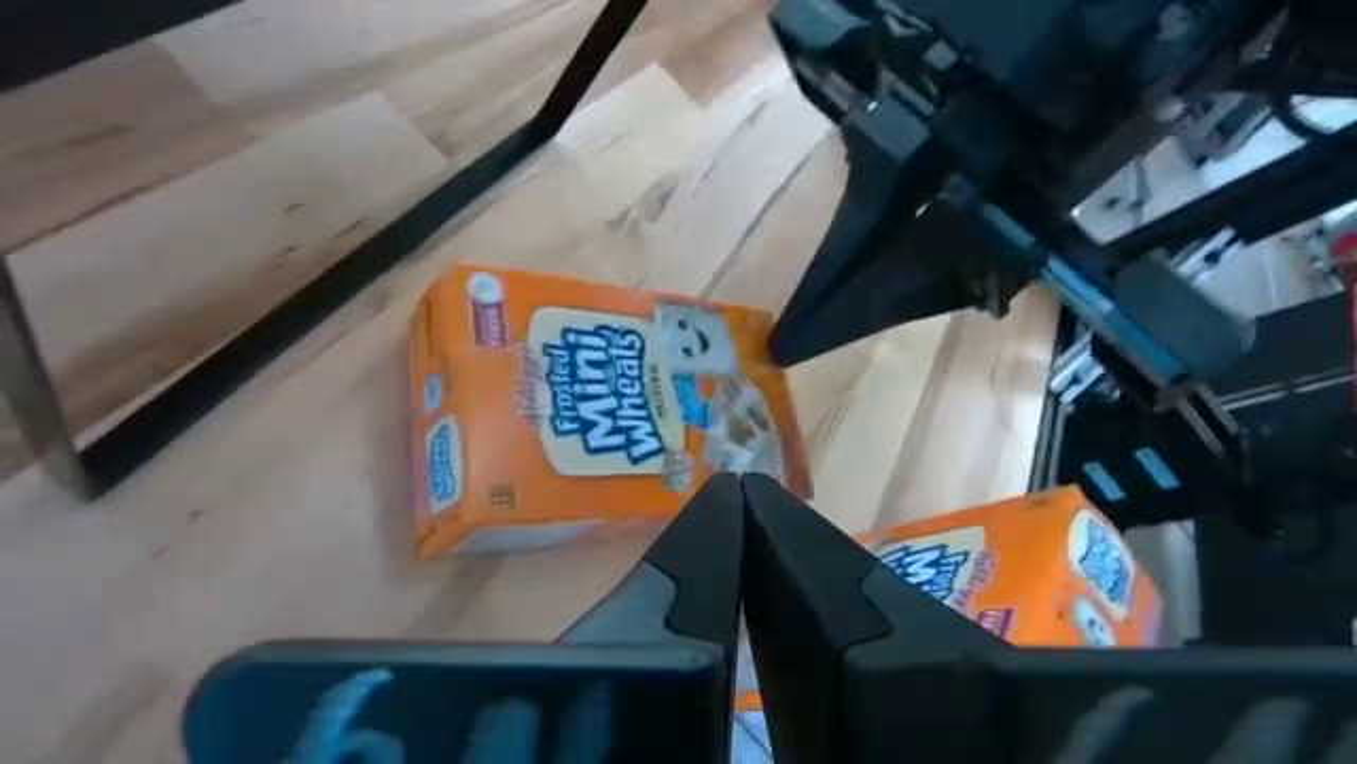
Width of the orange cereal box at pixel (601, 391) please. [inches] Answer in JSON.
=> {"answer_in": 2.8}
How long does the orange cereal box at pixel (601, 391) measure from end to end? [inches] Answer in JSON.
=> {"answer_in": 4.8}
